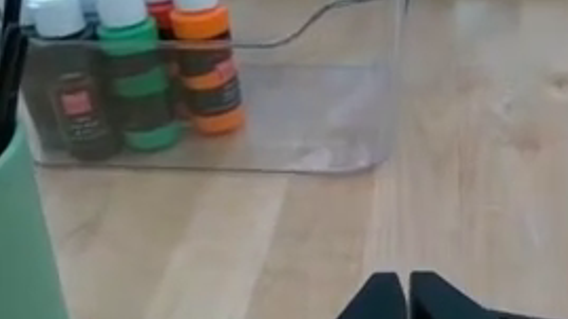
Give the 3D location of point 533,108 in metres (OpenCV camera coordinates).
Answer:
(0.158, -0.032, 0.423)

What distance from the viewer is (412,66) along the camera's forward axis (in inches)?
19.41

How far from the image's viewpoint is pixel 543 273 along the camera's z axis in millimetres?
297

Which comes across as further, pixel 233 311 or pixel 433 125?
pixel 433 125

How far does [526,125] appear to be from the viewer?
407mm

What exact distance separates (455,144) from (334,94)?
0.276 ft

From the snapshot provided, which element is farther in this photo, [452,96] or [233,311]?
[452,96]

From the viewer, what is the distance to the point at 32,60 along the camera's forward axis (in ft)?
1.244

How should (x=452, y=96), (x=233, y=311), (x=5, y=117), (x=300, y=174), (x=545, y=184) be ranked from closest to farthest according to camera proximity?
(x=5, y=117) → (x=233, y=311) → (x=545, y=184) → (x=300, y=174) → (x=452, y=96)

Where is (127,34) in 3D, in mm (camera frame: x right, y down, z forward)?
(-85, -68, 386)

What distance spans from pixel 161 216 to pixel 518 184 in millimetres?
191

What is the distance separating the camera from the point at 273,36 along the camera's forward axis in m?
0.569

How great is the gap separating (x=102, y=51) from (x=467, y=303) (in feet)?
1.025

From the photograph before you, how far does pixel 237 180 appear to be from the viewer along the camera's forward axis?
39.2cm

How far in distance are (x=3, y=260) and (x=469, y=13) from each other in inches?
18.39

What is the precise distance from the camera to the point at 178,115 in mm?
385

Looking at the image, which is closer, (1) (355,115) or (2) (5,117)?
(2) (5,117)

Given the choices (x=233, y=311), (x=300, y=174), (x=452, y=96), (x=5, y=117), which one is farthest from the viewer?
(x=452, y=96)

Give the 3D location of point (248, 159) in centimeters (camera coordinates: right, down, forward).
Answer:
(-2.0, 0.0, 39.6)

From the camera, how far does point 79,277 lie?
333 millimetres

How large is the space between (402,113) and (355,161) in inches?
2.69

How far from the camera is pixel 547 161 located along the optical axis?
373mm

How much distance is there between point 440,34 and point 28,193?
1.320ft
